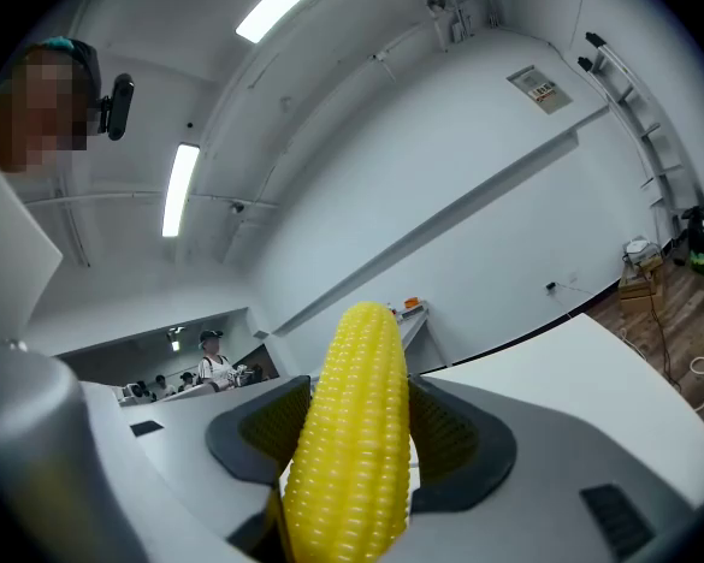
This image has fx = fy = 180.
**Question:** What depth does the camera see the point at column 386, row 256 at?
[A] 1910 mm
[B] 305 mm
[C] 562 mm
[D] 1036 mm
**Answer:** [A]

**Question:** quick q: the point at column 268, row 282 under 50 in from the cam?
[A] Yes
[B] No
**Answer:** [B]

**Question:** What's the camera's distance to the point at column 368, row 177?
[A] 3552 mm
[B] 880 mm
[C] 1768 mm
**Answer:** [C]

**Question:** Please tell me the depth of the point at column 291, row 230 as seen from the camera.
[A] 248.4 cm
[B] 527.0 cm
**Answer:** [A]

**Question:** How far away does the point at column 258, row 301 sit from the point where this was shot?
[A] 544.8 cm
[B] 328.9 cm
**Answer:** [B]

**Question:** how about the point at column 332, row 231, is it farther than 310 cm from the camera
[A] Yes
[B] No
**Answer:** [B]

